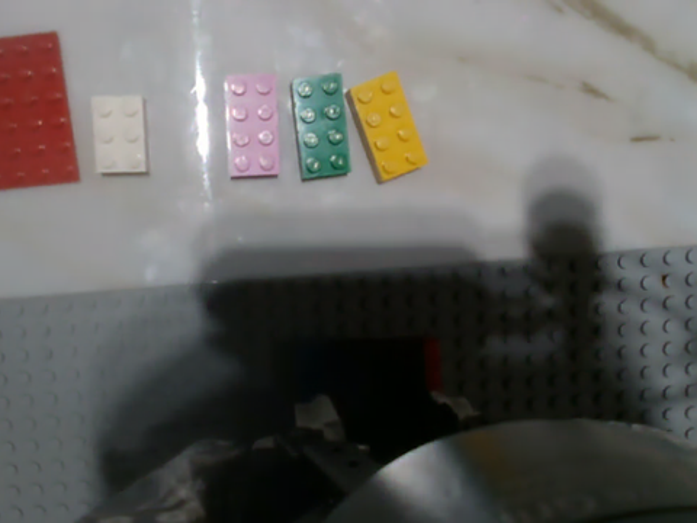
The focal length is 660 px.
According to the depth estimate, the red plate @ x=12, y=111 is 21.6 centimeters from the camera.
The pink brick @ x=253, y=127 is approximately 1.6 centimeters in width.
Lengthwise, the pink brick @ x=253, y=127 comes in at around 3.2 centimeters.
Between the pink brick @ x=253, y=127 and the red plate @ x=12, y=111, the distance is 7.9 centimeters.
